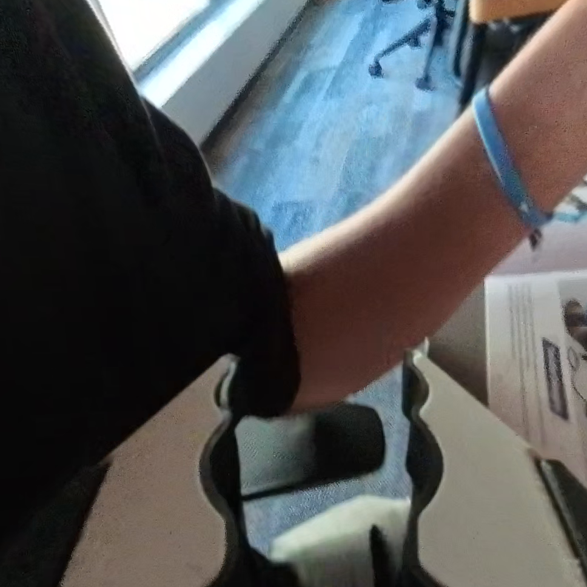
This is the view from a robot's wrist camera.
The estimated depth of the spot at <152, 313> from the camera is 0.229 metres.
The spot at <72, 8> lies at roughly 0.236 metres from the camera.
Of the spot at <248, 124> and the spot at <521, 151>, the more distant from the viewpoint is the spot at <248, 124>.
